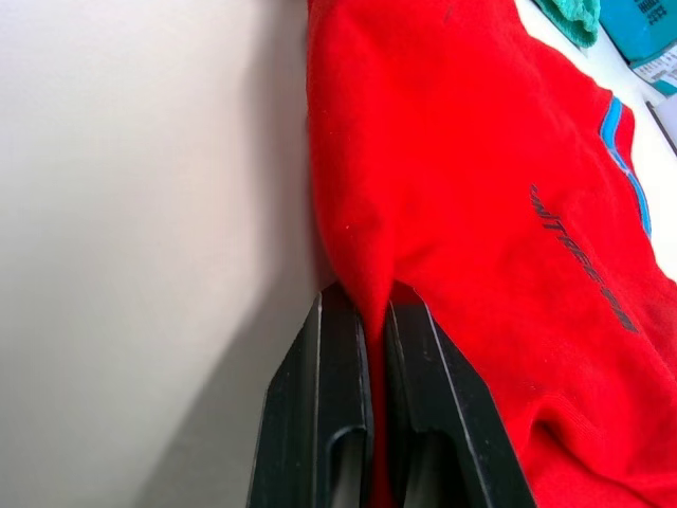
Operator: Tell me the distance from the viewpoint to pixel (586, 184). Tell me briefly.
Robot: The camera is 17.8 cm from pixel (586, 184).
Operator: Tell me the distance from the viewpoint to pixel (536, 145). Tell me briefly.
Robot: It's roughly 16.2 cm from the lens.
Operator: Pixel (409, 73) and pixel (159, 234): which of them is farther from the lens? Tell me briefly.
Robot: Looks like pixel (409, 73).
